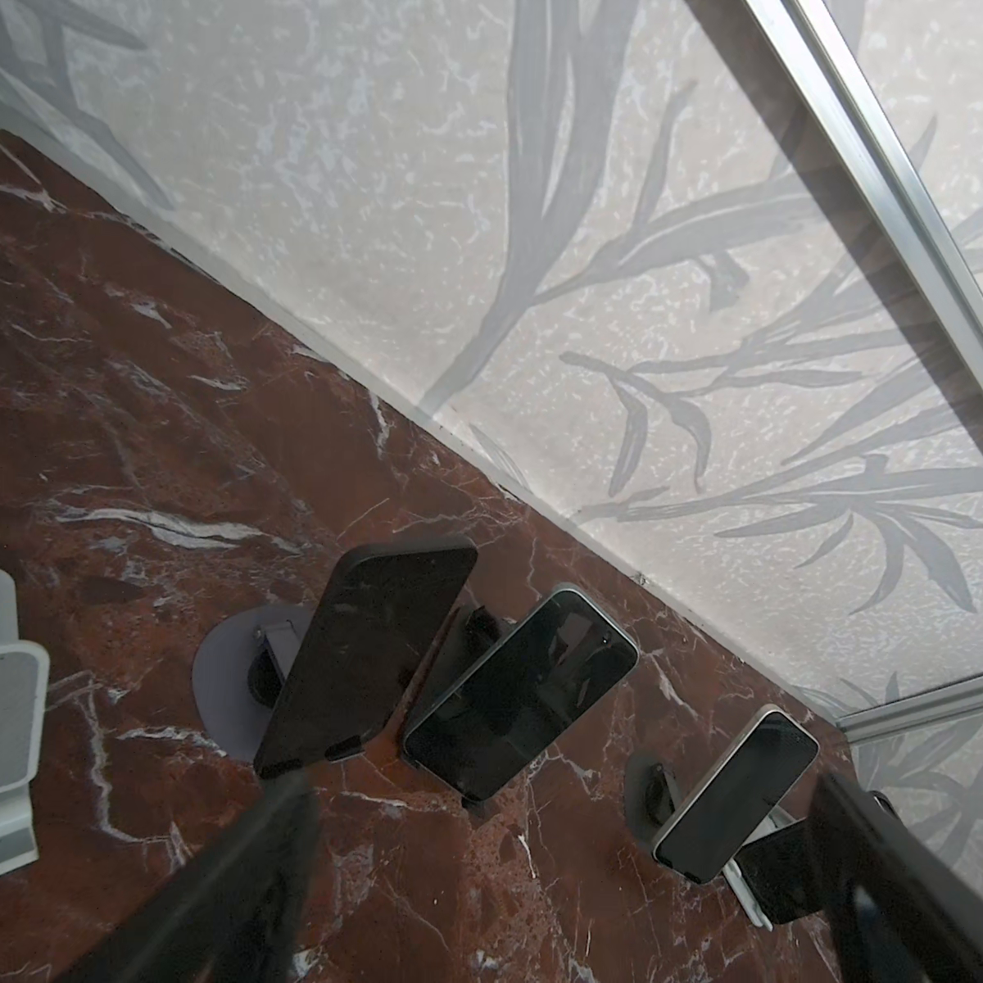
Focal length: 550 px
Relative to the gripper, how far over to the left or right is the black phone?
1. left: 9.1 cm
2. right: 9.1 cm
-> 1
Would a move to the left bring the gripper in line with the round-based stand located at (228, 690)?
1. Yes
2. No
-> 1
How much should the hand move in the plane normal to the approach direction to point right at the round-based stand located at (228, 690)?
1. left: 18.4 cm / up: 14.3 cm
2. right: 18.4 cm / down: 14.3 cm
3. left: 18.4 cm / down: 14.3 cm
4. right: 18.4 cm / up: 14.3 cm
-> 3
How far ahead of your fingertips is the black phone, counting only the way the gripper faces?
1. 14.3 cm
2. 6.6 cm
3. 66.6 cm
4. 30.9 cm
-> 1
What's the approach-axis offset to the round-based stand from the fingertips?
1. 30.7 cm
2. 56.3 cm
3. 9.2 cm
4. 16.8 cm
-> 4
